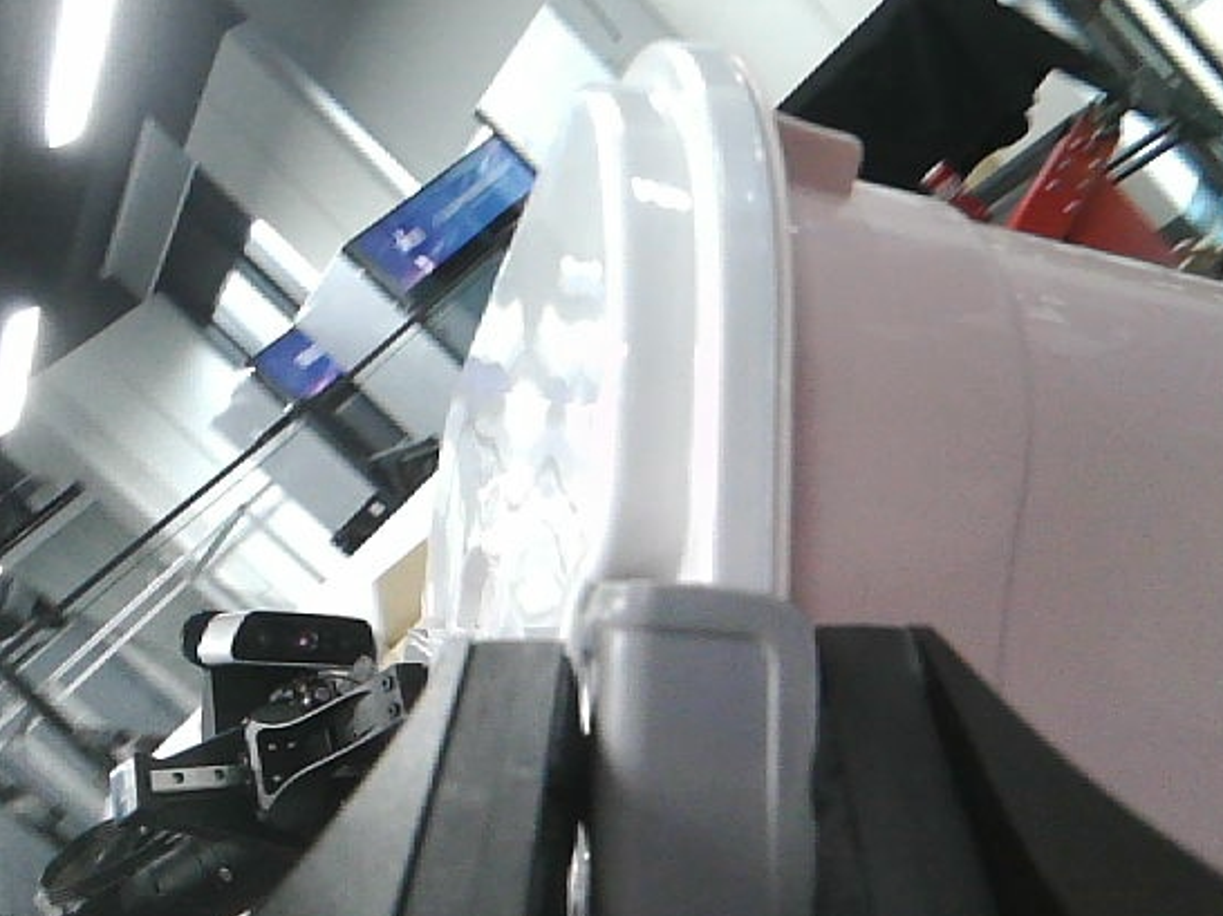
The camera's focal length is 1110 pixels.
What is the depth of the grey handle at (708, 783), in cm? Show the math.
Real size ~ 1.8 cm
Endpoints: (591, 782), (810, 784)
Size in the image = sqrt((810 - 591)**2 + (784 - 782)**2) = 219 px
Distance = focal length * real size / size in the image = 1110 * 1.8 / 219 = 9.1 cm
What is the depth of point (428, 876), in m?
0.076
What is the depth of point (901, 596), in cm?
12.0
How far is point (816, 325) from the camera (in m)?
0.143
